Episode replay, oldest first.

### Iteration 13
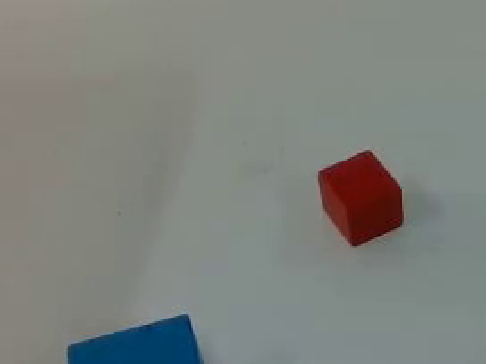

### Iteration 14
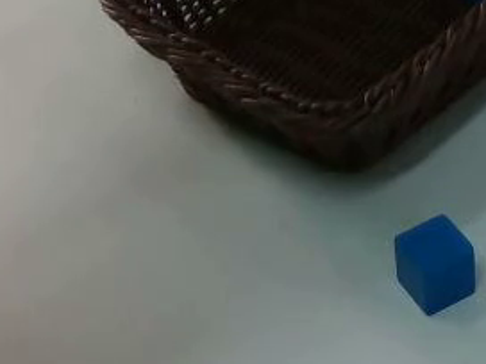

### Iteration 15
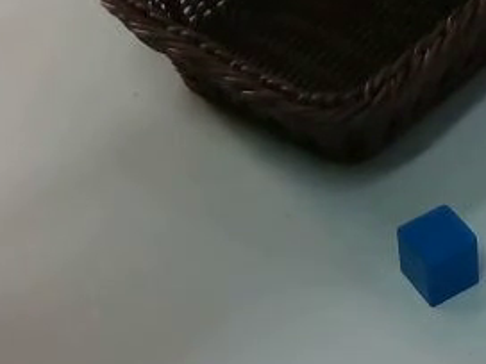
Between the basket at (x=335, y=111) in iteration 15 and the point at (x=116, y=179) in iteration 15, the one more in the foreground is the basket at (x=335, y=111) in iteration 15.
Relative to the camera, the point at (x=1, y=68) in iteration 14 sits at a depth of 67.5 centimetres.
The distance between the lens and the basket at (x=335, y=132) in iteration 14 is 50.9 centimetres.
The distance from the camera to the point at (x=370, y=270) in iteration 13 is 50.2 centimetres.
